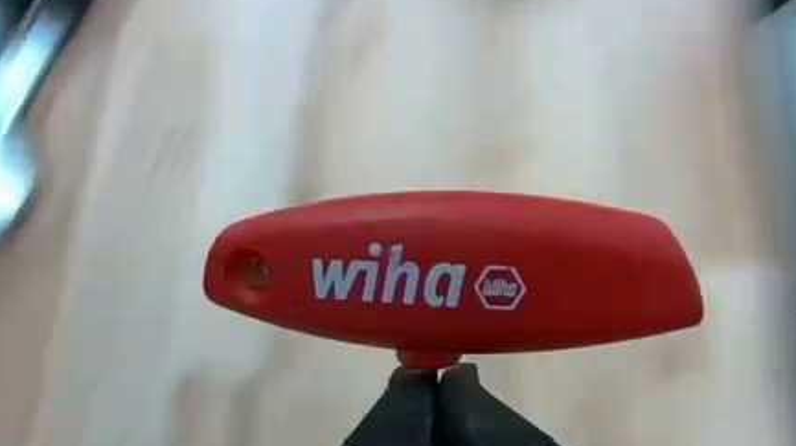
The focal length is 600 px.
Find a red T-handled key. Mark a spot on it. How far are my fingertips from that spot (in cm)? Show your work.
Where the fingertips would meet: pixel (435, 397), depth ≈ 11.0 cm
Red T-handled key: pixel (436, 276), depth ≈ 8.5 cm
Ahead = object depth − fingertip depth = 8.5 − 11.0 = -2.5 cm
Right of the fingertips ≈ -0.2 cm
Down from the fingertips ≈ -2.1 cm
Distance = √(ahead² + right² + down²) = √((-2.5)² + (-0.2)² + (-2.1)²) = 3.3 cm
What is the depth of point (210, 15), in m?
0.263
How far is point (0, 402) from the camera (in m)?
0.201
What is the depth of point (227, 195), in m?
0.241
